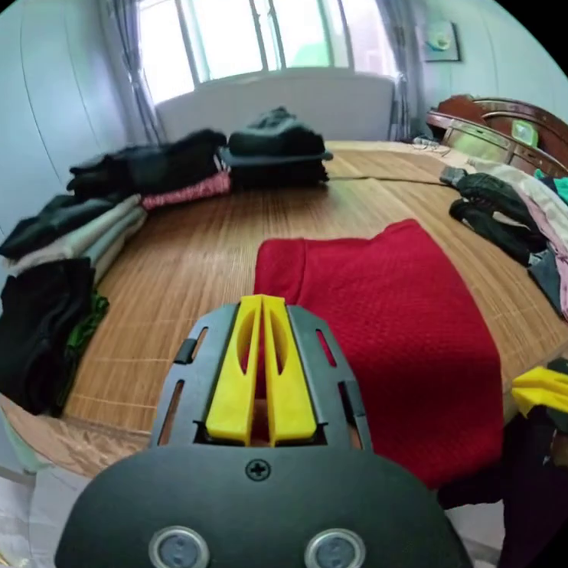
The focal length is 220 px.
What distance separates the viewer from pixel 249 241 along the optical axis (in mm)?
552

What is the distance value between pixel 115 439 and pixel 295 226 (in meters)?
0.617

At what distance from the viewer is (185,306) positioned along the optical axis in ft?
1.306

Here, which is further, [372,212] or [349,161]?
[349,161]

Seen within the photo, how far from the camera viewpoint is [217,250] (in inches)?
21.05

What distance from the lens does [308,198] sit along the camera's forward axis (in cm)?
73.5

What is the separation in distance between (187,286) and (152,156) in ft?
1.980

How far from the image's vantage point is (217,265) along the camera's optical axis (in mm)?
489

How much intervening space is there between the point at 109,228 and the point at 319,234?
2.135ft

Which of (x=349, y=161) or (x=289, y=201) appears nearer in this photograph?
(x=289, y=201)

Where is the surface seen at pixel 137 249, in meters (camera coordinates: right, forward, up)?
(-0.482, 0.610, 0.126)

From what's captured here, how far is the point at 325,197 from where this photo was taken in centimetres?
74.0

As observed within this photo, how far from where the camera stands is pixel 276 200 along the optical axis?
0.742 m

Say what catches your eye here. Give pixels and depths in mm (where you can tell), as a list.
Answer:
- bed mat (194, 249): 555 mm
- folded red long-sleeve (385, 326)

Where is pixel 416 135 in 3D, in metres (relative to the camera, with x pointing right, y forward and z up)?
(1.763, 2.174, 1.946)

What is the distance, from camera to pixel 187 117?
2023mm

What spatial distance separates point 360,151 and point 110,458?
6.250 ft

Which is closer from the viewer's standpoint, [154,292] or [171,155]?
[154,292]
